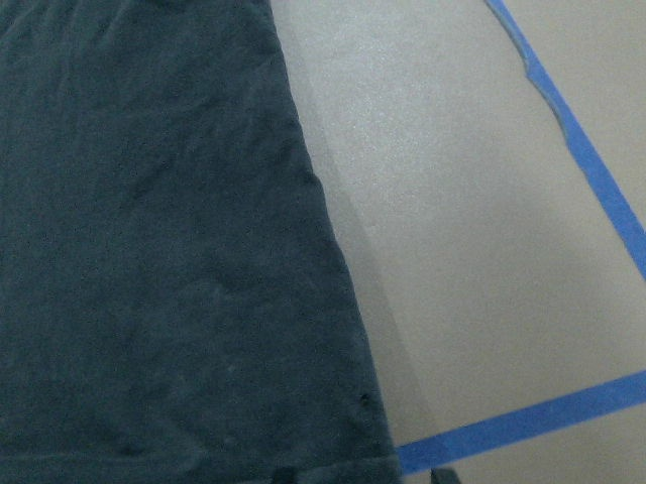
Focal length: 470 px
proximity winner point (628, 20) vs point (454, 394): Point (454, 394).
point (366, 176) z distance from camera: 21.2 cm.
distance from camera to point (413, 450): 16.7 cm.
